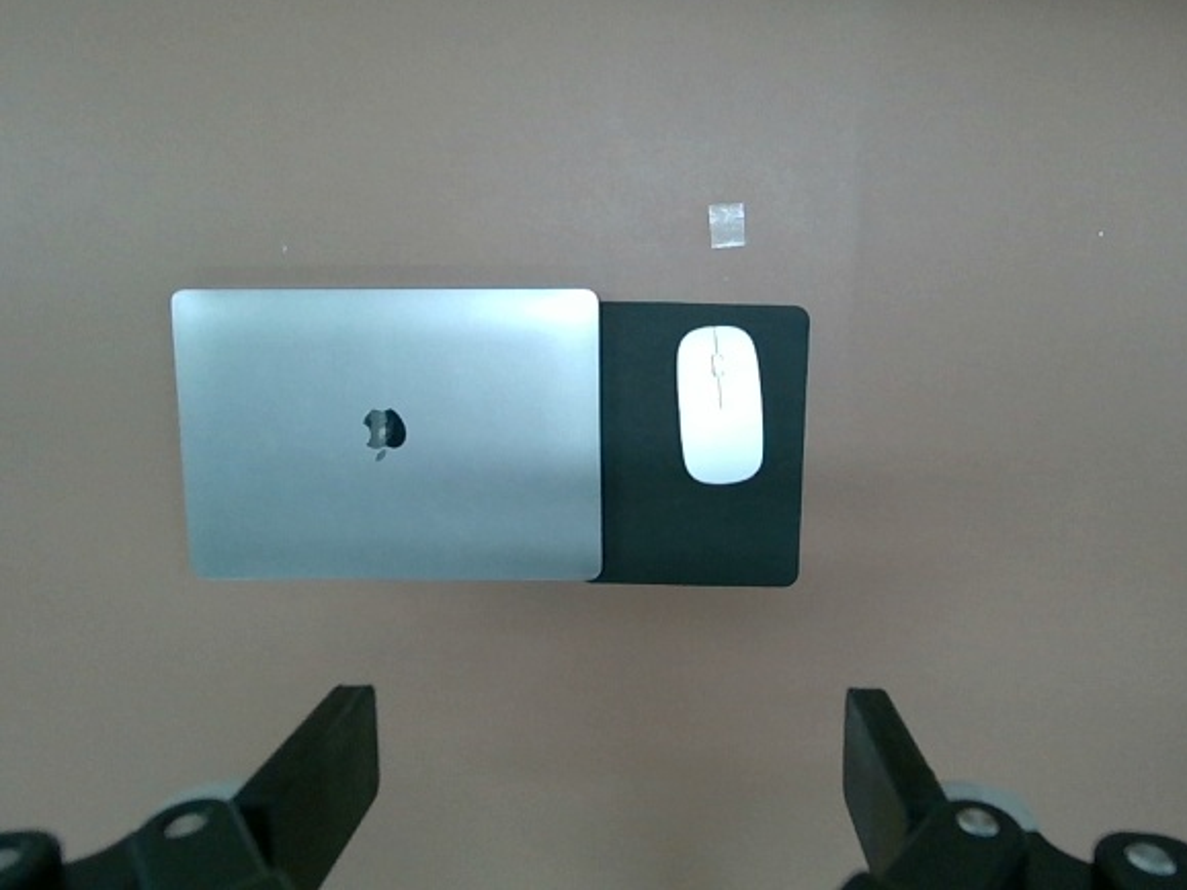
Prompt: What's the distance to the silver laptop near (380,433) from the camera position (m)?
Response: ~0.565 m

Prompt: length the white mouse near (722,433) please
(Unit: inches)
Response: ~4.5 in

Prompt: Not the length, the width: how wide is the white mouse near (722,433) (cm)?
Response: ~6.0 cm

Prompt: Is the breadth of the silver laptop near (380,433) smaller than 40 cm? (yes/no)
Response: yes

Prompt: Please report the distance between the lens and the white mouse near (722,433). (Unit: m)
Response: ~0.573 m

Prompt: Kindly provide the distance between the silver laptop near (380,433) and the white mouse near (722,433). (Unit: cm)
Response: ~24.4 cm

